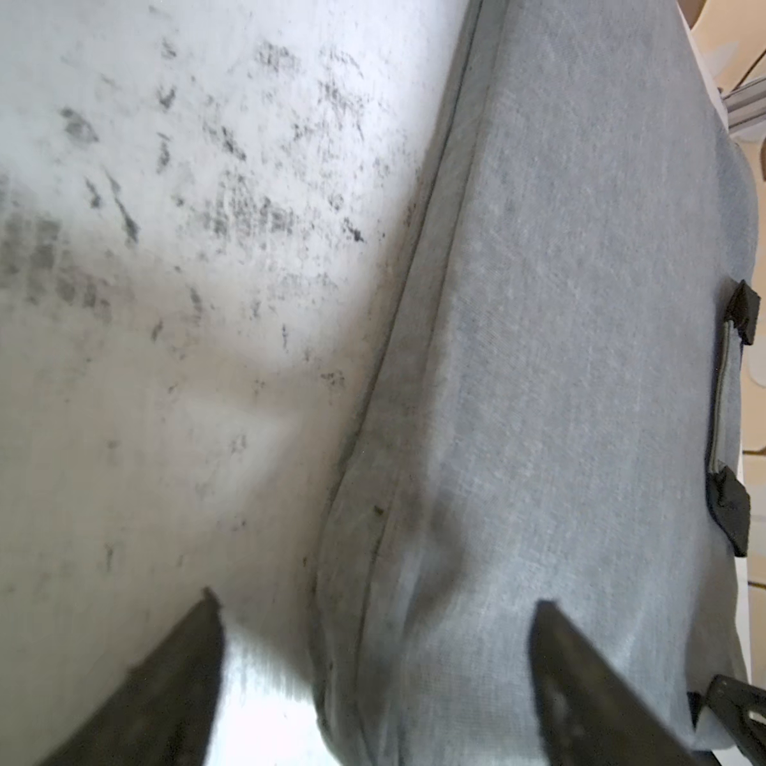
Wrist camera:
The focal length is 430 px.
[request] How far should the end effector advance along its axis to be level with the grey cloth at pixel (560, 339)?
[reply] 0.071 metres
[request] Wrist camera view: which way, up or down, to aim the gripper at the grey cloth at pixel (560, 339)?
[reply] Up
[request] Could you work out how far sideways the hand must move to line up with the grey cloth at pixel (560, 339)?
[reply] Right 0.061 metres
